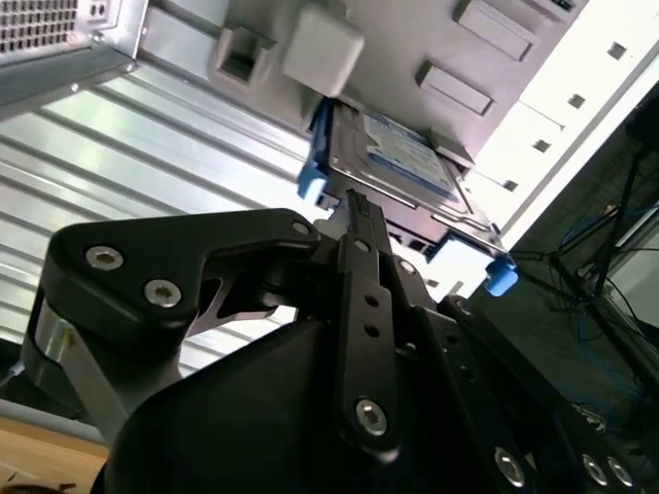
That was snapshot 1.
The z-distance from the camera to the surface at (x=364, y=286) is 0.098 m.
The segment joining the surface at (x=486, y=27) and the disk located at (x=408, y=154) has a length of 0.107 m.
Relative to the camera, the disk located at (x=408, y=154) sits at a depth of 0.253 m.
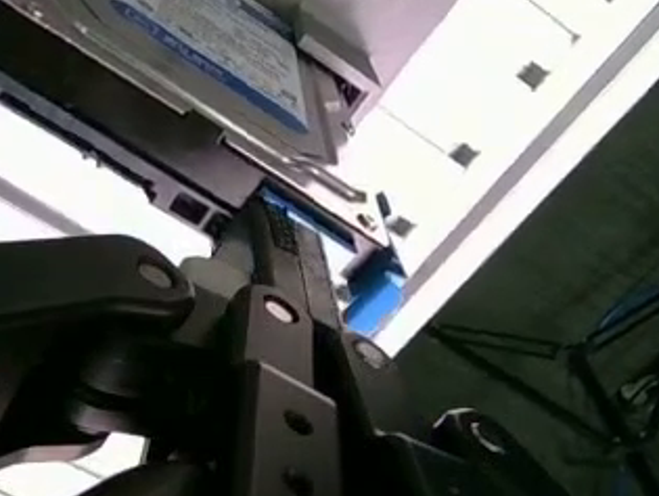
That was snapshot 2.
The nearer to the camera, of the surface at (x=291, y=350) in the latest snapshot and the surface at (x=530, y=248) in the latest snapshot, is the surface at (x=291, y=350) in the latest snapshot.
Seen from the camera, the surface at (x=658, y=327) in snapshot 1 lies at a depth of 1.276 m.
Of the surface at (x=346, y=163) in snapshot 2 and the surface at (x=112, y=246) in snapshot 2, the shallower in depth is the surface at (x=112, y=246) in snapshot 2.
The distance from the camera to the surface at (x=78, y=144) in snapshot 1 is 0.340 m.
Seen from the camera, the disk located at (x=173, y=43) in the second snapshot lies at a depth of 0.197 m.
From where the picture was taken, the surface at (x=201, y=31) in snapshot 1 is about 0.292 m away.
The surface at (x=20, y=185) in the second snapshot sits 0.336 m from the camera.
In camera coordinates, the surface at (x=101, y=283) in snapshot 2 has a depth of 0.104 m.
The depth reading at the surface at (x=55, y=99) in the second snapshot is 0.167 m.
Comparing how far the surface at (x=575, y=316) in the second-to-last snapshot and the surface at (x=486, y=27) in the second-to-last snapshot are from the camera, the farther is the surface at (x=575, y=316) in the second-to-last snapshot.
